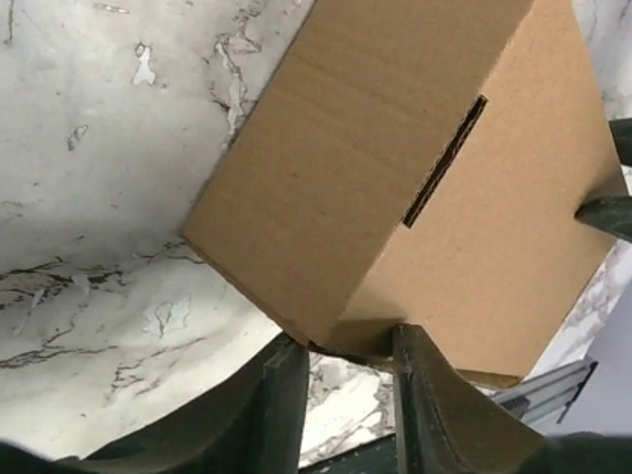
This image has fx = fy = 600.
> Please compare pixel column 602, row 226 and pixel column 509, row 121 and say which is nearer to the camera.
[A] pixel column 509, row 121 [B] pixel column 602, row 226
A
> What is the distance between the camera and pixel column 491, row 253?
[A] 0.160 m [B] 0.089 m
A
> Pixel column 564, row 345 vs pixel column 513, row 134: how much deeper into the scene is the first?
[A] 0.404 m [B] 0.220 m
A
